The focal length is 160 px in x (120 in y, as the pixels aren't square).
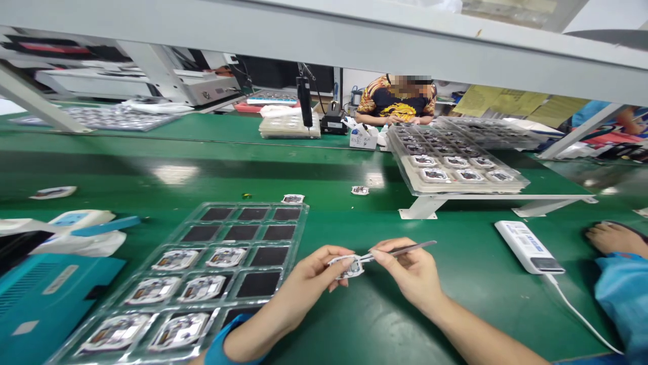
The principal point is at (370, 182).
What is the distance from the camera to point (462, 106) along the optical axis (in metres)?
0.559

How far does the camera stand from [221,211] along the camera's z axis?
37.6 cm

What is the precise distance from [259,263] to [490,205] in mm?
606

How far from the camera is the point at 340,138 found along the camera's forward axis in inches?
29.56

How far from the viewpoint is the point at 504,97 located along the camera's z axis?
0.545 meters

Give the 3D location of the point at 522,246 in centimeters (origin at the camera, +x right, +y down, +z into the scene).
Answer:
(34.6, 19.3, 36.5)

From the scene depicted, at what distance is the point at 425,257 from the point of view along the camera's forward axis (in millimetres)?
220

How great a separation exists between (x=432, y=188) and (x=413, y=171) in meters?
0.058

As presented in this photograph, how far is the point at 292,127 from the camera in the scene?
704 mm

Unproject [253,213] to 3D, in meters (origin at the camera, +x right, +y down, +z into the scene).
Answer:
(-0.274, 0.098, 0.377)

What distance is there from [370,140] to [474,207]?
0.488 metres

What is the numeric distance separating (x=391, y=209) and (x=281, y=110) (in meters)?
0.870

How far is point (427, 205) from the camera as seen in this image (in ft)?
1.158

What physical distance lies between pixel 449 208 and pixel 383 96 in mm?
991

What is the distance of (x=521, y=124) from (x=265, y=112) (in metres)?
1.229

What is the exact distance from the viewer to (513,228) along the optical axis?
1.314ft

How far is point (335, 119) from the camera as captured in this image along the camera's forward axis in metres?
0.716

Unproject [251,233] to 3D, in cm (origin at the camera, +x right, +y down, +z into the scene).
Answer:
(-25.4, 14.5, 34.1)
